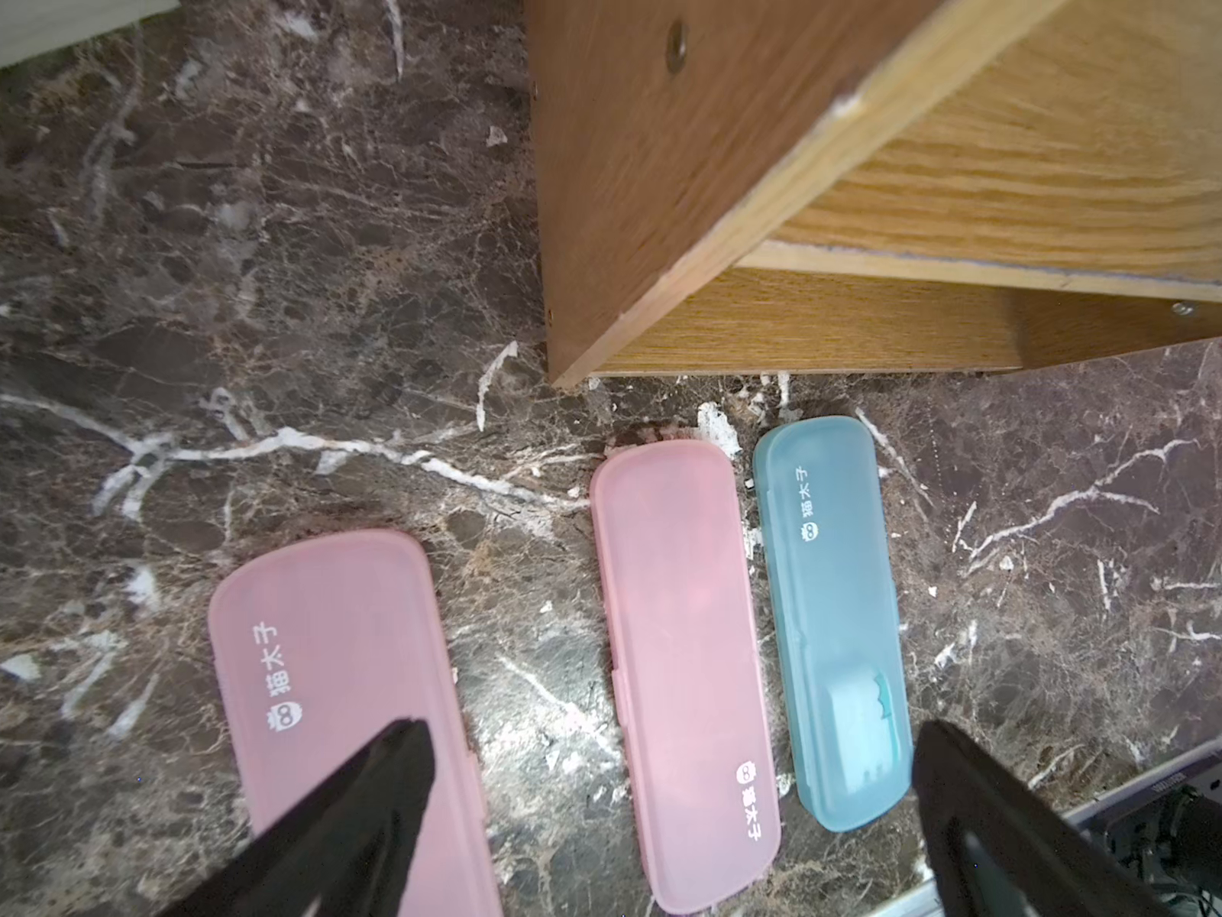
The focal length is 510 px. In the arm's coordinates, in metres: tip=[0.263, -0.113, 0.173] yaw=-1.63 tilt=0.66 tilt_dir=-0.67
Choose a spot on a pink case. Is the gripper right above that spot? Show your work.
Pink case: pixel (664, 498)
Going straight down, the gripper lands at: (531, 589)
Offset right in the picture ~ 0.061 m
Offset up in the picture ~ 0.041 m
Picture right, in the arm's axes = (cos(yaw), sin(yaw)) = (cos(-1.63), sin(-1.63)) = (-0.059, -0.998)
Picture up, in the arm's axes = (-sin(yaw), cos(yaw)) = (0.998, -0.059)
Move = offset right * picture right + offset up * picture up = 0.061 * (-0.059, -0.998) + 0.041 * (0.998, -0.059) = (0.037, -0.063) m
Goal = tip + move = (0.263, -0.113) + (0.037, -0.063) = (0.300, -0.176) m
Length of the move = sqrt(0.037**2 + (-0.063)**2) = 0.073 m
Lined up (within 0.02 m)? 0.073 >= 0.02, so no
